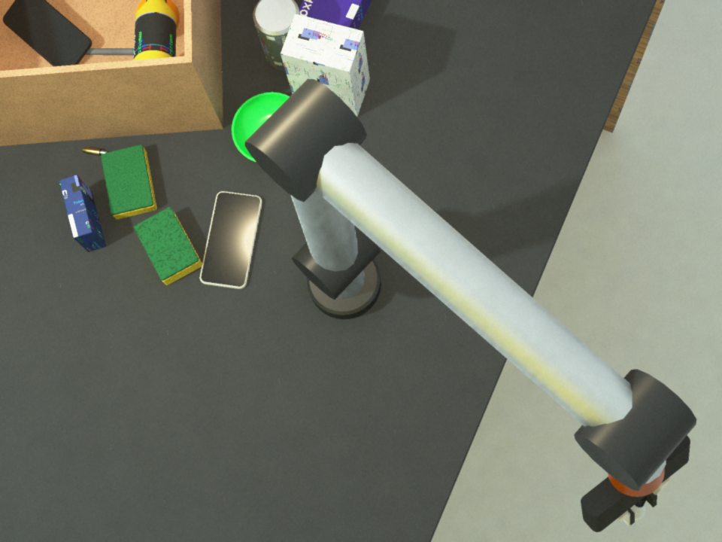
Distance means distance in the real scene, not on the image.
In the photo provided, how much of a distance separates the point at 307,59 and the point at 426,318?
39.5 centimetres

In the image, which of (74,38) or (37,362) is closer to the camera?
(37,362)

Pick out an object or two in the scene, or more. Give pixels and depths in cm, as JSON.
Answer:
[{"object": "can", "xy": [274, 27], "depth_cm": 154.5}, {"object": "box", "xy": [327, 58], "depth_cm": 149.2}]

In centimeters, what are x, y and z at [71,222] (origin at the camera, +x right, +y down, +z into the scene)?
(-40.6, -6.8, 154.1)

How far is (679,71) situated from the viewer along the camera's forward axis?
2.47 meters

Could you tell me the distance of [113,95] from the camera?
1513 mm

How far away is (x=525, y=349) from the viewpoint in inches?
40.05

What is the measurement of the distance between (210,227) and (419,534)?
1.725 feet

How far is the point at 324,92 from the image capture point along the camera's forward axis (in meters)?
1.00

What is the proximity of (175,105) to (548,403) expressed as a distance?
1107 mm

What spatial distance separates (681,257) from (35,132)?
4.553ft

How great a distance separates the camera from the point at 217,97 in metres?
1.61

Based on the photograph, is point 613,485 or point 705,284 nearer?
point 613,485

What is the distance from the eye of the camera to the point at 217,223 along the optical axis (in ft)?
5.22

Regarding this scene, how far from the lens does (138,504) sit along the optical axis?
1498mm

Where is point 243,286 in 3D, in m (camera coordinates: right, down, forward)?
(-0.168, 0.022, 1.565)

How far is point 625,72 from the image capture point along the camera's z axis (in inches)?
63.93
